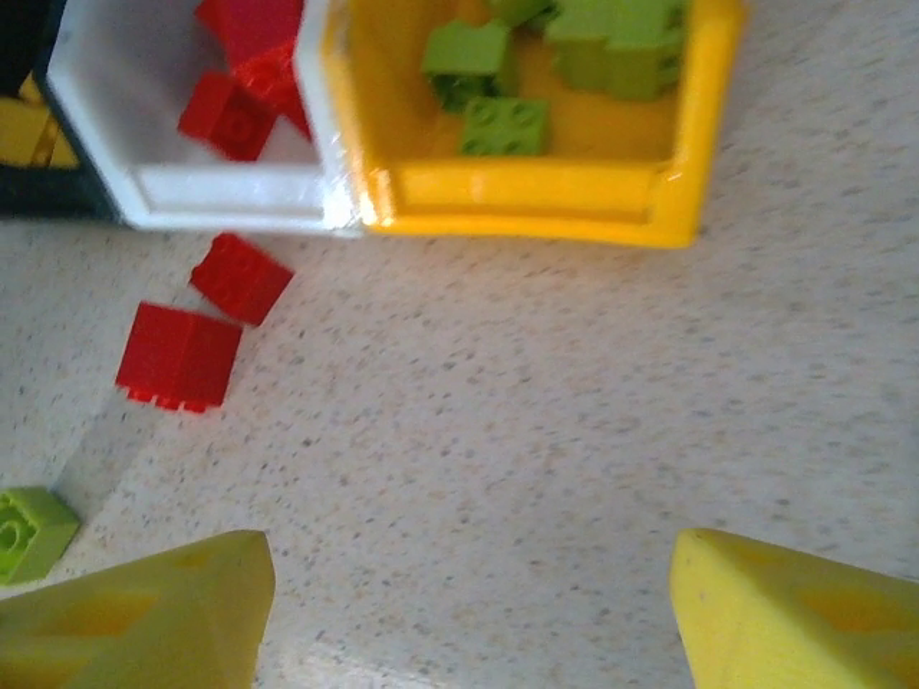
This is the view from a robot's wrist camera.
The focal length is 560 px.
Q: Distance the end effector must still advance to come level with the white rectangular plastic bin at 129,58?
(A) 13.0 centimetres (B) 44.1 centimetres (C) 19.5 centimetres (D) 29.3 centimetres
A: C
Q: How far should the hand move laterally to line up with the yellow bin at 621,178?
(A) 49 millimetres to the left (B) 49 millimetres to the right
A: B
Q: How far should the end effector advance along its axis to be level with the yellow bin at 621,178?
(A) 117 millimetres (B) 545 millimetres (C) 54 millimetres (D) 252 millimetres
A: A
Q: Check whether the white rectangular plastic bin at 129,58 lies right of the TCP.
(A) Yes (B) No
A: B
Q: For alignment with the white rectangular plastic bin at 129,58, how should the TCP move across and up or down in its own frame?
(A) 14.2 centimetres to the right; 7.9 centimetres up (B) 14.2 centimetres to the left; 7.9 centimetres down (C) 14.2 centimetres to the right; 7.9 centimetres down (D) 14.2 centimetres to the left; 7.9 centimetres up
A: D
